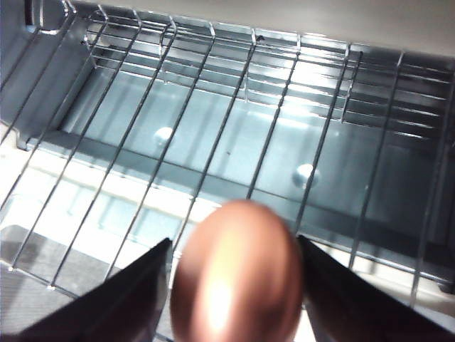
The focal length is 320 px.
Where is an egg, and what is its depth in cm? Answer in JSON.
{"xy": [237, 290], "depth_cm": 9.5}
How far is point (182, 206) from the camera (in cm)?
19.2
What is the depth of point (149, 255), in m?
0.105
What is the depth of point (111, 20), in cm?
24.2
